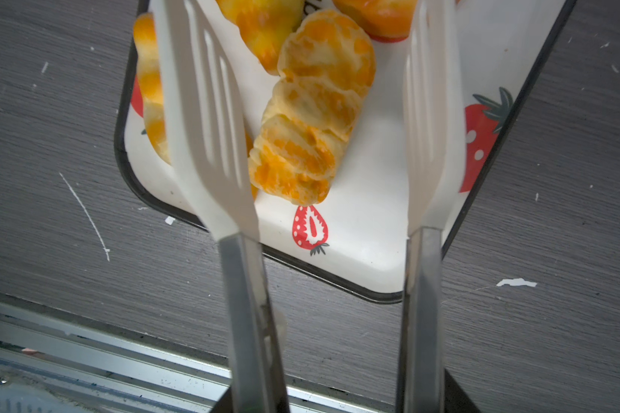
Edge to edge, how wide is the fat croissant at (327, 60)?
5.3 centimeters
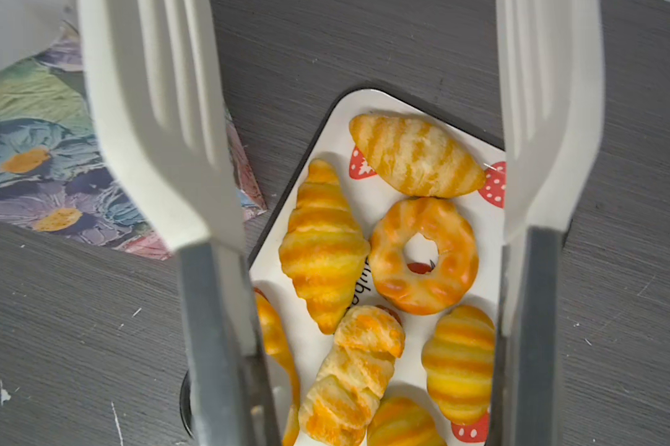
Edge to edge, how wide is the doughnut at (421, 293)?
10.2 centimeters
